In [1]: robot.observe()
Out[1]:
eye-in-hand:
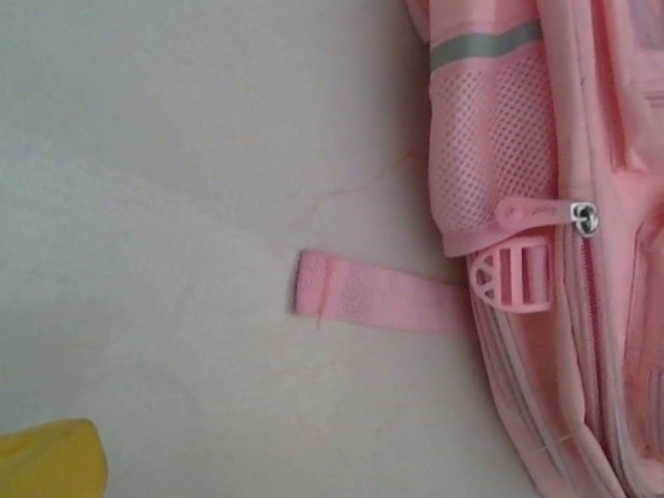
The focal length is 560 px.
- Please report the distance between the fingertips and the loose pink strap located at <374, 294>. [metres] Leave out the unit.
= 0.155
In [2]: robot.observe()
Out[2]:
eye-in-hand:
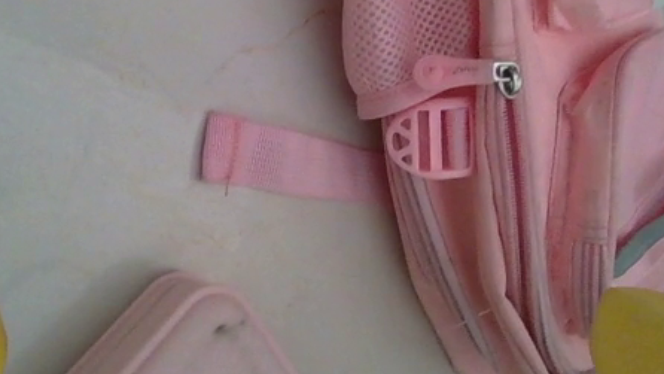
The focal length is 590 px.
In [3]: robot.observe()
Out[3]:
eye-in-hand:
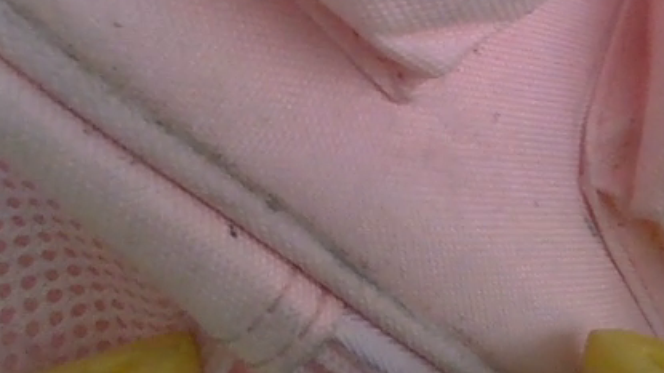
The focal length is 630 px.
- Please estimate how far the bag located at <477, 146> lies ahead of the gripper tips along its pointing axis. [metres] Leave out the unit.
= 0.018
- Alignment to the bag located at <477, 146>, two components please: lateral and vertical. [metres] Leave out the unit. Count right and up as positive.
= [+0.013, +0.027]
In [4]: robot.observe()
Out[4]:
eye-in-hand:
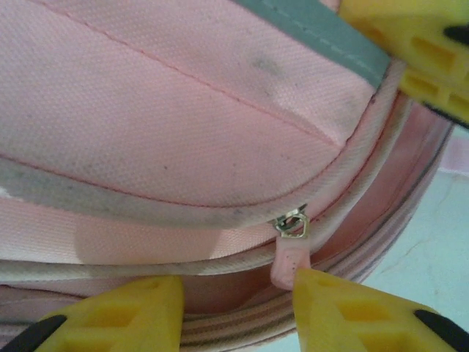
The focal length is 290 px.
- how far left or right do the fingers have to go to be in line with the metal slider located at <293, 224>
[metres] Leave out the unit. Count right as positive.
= +0.016
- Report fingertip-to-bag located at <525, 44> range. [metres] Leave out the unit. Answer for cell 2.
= 0.181
